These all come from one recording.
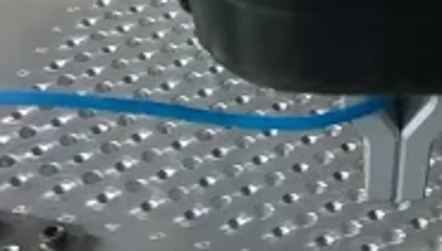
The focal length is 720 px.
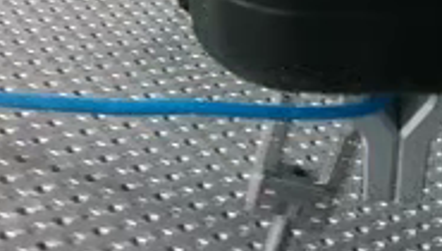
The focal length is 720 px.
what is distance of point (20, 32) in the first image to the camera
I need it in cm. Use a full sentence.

In camera coordinates, point (20, 32) in the first image has a depth of 42.6 centimetres.

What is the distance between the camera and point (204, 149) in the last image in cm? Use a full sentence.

Point (204, 149) in the last image sits 47.9 centimetres from the camera.

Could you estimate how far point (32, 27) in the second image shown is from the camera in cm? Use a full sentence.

Relative to the camera, point (32, 27) in the second image shown sits at a depth of 56.7 centimetres.

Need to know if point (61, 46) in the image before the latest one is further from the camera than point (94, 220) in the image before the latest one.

Yes.

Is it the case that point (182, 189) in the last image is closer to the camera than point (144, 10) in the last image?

Yes.

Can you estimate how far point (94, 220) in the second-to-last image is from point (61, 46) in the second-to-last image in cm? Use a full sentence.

The direct distance between point (61, 46) in the second-to-last image and point (94, 220) in the second-to-last image works out to 12.7 centimetres.

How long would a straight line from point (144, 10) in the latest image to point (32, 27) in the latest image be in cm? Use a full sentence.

The distance of point (144, 10) in the latest image from point (32, 27) in the latest image is about 9.7 centimetres.

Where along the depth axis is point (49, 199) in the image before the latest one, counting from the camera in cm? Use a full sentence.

Point (49, 199) in the image before the latest one has a depth from the camera of 33.7 centimetres.

